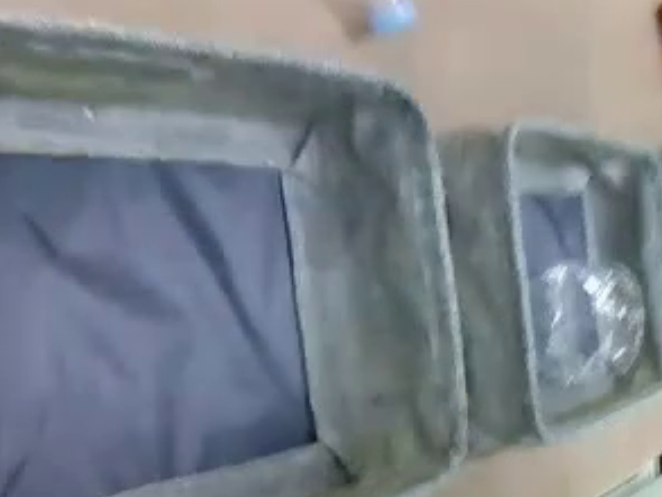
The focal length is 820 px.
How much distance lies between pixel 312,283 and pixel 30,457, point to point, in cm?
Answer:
approximately 20.1 cm
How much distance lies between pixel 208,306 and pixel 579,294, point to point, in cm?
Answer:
approximately 36.4 cm
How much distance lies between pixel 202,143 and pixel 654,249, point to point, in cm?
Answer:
approximately 46.3 cm
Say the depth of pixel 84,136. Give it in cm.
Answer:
approximately 39.1 cm
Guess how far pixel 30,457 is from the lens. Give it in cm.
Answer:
approximately 35.0 cm
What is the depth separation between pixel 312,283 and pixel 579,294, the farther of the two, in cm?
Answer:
approximately 18.5 cm
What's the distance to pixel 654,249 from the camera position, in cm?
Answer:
approximately 71.8 cm
